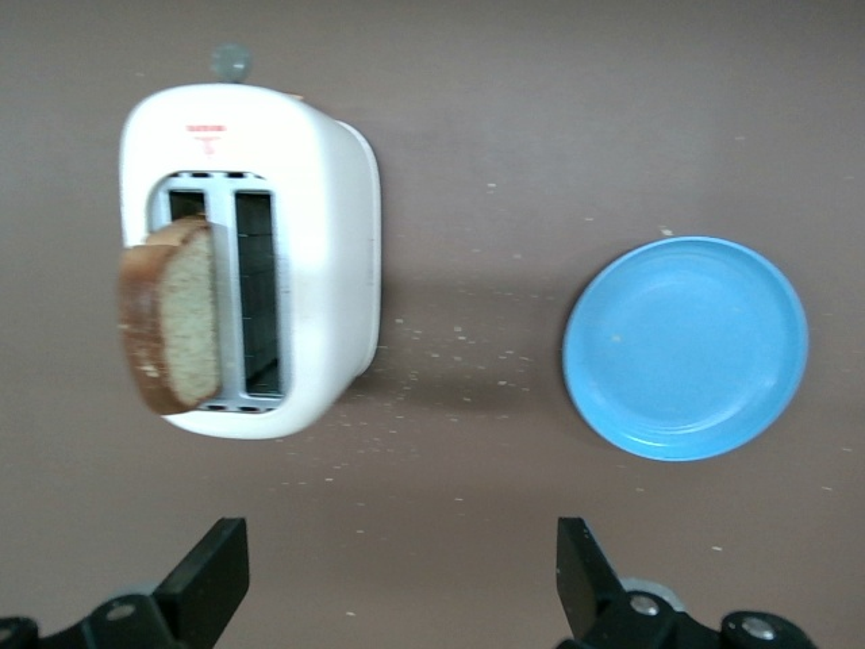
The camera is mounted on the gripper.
With respect to the gripper tips, the lateral displacement of the white toaster at [325, 271] is 5.8 cm to the left.
The end effector points straight at the blue plate at [685, 346] after shifting 22.9 cm to the right and 2.2 cm up.
In the gripper frame, the vertical correction needed to align with the white toaster at [325, 271] is 8.4 cm up.
The forward offset of the blue plate at [685, 346] from the gripper's fingertips along the gripper's axis is 30.0 cm.
Measured along the approach axis, the fingertips are short of the white toaster at [325, 271] by 16.3 cm.
